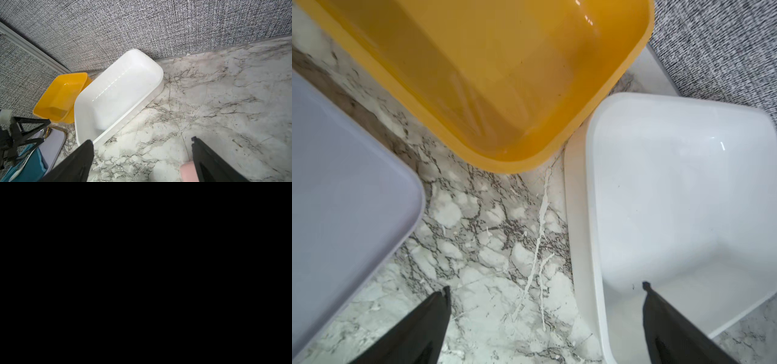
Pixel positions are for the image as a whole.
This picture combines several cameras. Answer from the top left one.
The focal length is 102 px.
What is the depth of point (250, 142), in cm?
21.8
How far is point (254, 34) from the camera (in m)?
0.329
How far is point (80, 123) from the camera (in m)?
0.383
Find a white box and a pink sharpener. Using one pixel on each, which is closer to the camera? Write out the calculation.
White box: at (118, 94), depth ≈ 46.4 cm
Pink sharpener: at (188, 171), depth ≈ 17.9 cm
Compare the depths: 17.9 < 46.4
Closer to the camera: pink sharpener
